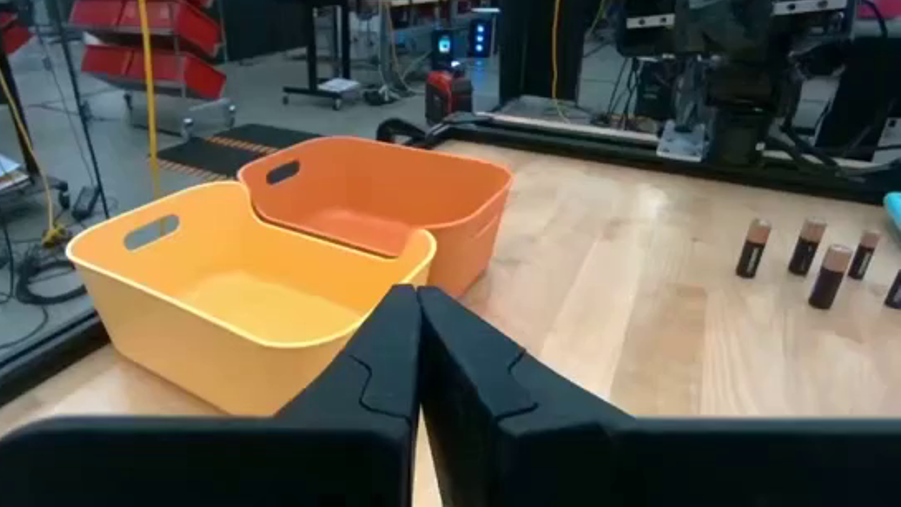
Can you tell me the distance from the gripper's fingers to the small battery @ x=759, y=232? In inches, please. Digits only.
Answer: 17.1
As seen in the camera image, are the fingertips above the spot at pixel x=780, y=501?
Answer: yes
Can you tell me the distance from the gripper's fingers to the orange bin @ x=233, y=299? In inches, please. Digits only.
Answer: 12.5
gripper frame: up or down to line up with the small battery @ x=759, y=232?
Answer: down
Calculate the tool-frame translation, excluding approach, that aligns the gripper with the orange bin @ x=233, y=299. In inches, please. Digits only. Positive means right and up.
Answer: [-4.6, -5.5]
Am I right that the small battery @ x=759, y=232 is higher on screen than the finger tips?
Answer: yes
